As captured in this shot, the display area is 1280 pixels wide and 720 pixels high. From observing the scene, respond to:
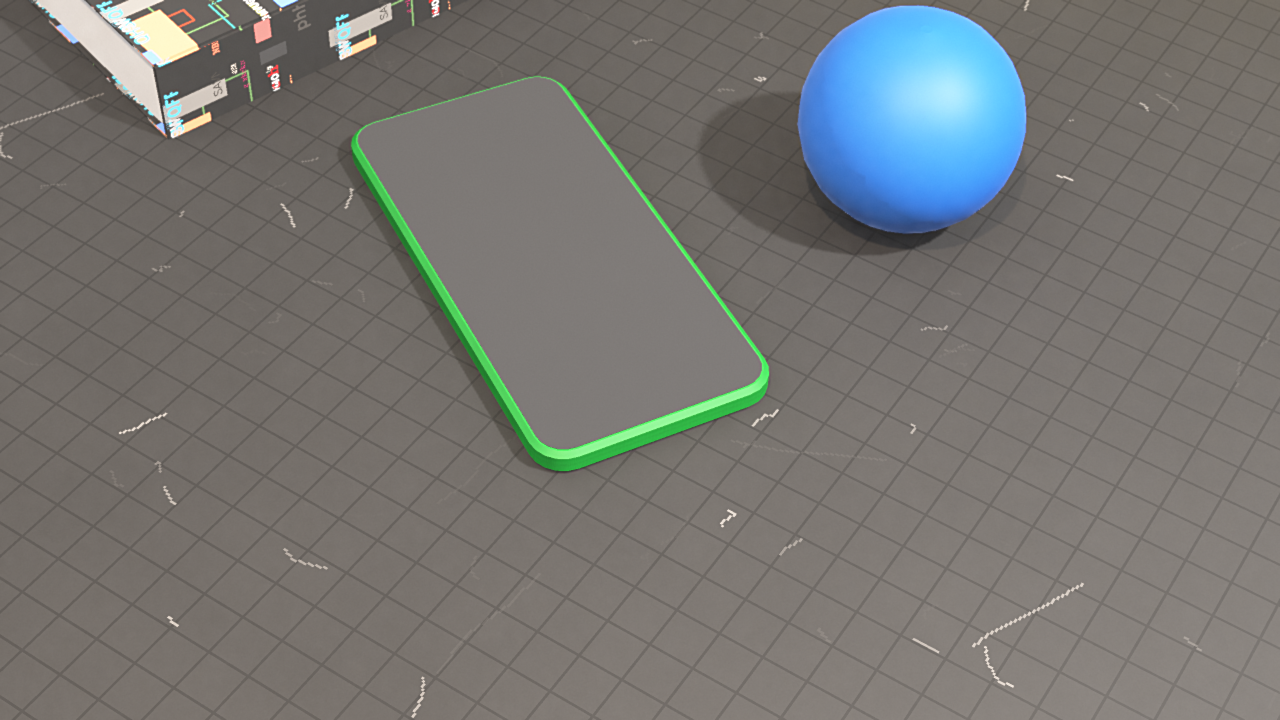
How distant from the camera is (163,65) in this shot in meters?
0.60

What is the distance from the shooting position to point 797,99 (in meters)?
0.64

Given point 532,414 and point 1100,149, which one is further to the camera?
point 1100,149

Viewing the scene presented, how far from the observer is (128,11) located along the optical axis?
61.4 cm

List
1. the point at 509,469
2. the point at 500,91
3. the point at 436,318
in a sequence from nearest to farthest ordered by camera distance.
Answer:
the point at 509,469 → the point at 436,318 → the point at 500,91

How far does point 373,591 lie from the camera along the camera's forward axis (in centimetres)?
50.3

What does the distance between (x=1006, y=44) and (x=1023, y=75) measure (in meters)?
0.02

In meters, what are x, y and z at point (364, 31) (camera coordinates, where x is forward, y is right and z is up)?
(0.647, -0.090, 0.108)

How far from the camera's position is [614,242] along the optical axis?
581 mm

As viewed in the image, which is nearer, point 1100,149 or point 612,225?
point 612,225

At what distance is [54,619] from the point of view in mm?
494

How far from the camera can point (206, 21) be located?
61.2cm

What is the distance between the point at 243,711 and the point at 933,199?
23.8 centimetres

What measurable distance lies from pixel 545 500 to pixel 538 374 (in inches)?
1.52

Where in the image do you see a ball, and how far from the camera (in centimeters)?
(912, 119), 55.2 centimeters

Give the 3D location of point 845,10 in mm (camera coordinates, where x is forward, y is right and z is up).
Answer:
(674, 70, 119)

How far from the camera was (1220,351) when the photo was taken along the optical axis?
1.871 feet

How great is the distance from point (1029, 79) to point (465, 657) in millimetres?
289
